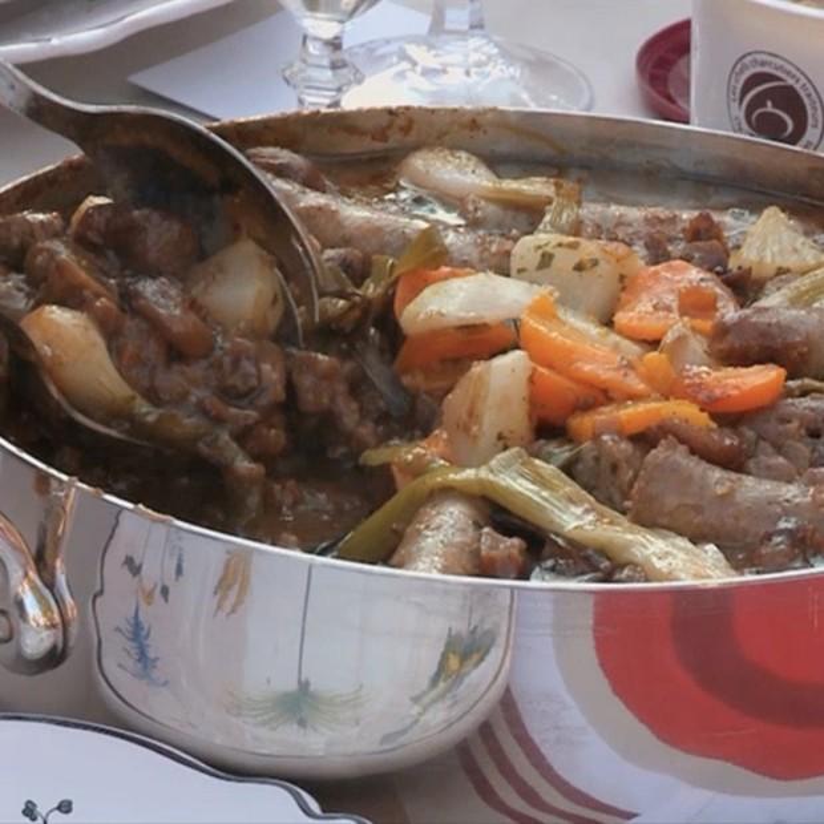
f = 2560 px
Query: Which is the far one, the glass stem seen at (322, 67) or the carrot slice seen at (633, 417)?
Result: The glass stem.
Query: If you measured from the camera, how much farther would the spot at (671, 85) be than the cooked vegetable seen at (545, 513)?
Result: 42.1cm.
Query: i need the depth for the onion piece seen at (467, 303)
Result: 81.7cm.
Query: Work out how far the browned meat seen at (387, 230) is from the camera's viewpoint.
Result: 87.3cm.
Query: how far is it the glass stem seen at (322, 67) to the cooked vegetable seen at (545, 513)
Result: 40.8cm.
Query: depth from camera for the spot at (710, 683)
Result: 69.7cm.
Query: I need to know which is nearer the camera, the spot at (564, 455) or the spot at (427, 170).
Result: The spot at (564, 455).
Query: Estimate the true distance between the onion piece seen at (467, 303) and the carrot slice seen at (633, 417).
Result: 7.1cm.
